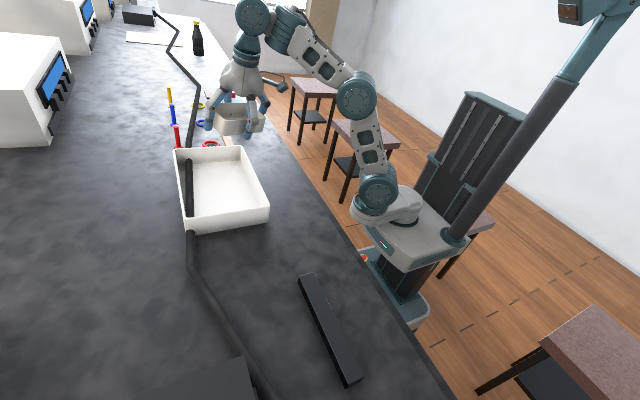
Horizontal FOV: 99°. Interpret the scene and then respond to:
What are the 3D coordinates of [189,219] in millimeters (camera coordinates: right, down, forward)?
(-289, 43, 612)

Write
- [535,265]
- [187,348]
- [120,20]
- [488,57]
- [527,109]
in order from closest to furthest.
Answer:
[187,348]
[120,20]
[535,265]
[527,109]
[488,57]

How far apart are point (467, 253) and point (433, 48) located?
2869mm

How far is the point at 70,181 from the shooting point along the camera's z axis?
2.319 feet

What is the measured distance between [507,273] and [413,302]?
3.595ft

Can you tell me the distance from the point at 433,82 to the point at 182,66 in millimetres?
3304

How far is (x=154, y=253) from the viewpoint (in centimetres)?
59.7

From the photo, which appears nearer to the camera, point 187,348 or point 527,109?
point 187,348

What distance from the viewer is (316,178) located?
7.917 ft

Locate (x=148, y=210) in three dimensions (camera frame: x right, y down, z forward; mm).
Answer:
(-424, 26, 684)

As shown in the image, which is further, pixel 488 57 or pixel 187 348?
pixel 488 57

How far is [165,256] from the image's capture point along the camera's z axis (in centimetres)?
59.7

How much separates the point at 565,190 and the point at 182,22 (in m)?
3.670

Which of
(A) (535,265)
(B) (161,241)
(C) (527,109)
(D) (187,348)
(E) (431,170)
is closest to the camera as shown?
(D) (187,348)

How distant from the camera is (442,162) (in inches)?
39.51

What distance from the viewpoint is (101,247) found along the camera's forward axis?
58.4cm

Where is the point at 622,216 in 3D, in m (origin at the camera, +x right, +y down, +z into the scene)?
(2.494, 0.136, 2.279)

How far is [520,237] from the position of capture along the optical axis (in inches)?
92.01

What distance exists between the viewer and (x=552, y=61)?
253.9cm

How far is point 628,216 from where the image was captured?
2.248m

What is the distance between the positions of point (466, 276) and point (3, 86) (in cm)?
229.0

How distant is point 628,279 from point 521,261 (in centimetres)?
92.9

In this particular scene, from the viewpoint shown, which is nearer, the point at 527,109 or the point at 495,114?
the point at 495,114
